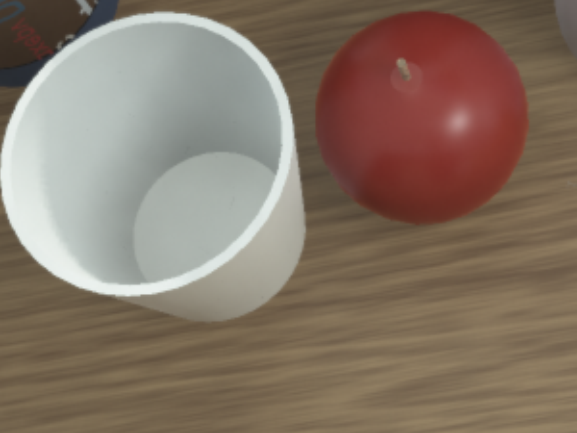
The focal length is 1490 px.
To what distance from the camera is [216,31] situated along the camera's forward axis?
0.427m

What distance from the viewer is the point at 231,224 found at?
48.4 cm

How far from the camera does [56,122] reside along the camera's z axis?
0.446m

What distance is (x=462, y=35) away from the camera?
1.422 ft

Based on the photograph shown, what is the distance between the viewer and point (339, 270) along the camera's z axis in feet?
1.559

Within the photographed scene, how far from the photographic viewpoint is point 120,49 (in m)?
0.442
